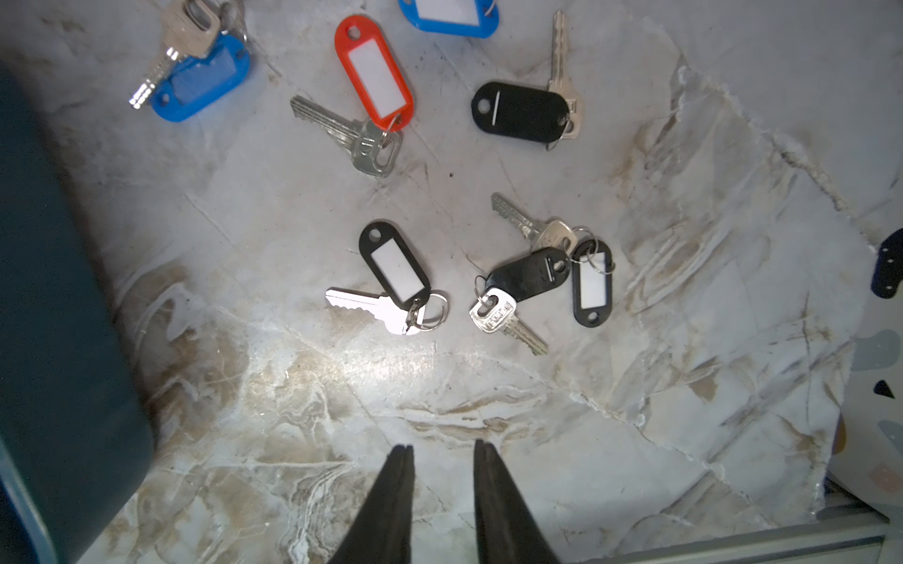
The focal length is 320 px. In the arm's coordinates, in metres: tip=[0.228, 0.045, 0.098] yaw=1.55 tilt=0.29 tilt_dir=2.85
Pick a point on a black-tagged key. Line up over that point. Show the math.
Black-tagged key: pixel (396, 265)
Spot straight below the gripper: (435, 345)
Error right in the image ≈ -0.021 m
Error up in the image ≈ 0.044 m
Image right, in the arm's axes = (cos(yaw), sin(yaw)) = (cos(1.55), sin(1.55)) = (0.021, 1.000)
Image up, in the arm's axes = (-sin(yaw), cos(yaw)) = (-1.000, 0.021)
Move = error right × image right + error up × image up = -0.021 × (0.021, 1.000) + 0.044 × (-1.000, 0.021) = (-0.044, -0.020) m
Target = tip + move = (0.228, 0.045) + (-0.044, -0.020) = (0.184, 0.025) m
Distance to move = √((-0.044)² + (-0.020)²) = 0.048 m
Lined up to begin with (within 0.02 m)? 0.048 ≥ 0.02, so no
